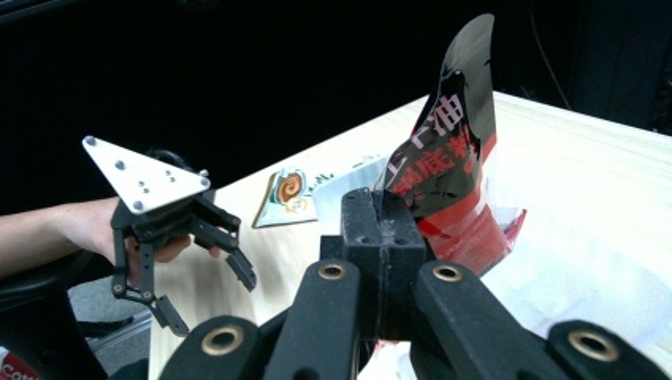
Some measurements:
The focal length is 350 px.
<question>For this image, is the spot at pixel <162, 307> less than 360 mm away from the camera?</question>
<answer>yes</answer>
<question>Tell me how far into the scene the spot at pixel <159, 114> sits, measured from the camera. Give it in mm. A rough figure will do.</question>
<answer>960 mm</answer>
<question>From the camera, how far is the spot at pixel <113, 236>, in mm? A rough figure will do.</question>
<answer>319 mm</answer>
